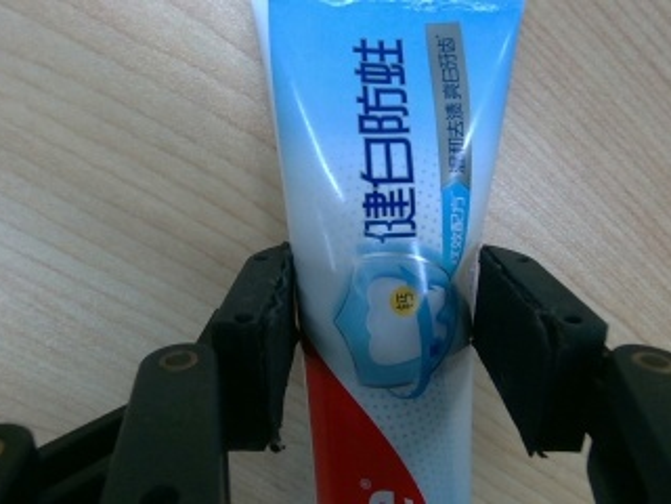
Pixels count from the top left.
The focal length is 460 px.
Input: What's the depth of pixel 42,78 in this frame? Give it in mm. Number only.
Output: 101
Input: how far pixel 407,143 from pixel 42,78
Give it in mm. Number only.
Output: 83
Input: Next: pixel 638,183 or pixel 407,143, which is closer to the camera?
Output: pixel 407,143
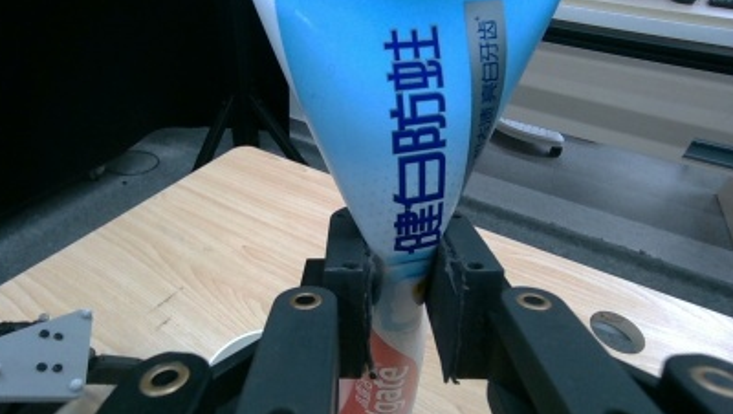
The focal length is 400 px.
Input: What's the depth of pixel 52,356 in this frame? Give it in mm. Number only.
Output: 203
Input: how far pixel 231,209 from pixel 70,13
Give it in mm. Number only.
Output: 1072
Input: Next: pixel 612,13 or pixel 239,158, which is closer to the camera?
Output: pixel 239,158
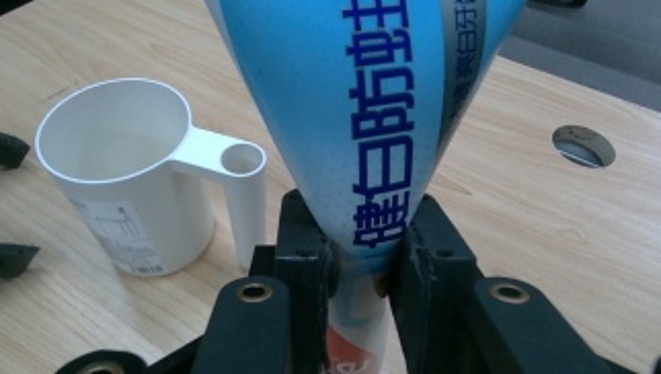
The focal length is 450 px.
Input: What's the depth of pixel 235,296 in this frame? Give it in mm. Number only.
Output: 70
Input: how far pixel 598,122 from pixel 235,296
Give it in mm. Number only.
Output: 411
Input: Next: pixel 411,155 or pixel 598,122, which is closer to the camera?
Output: pixel 411,155
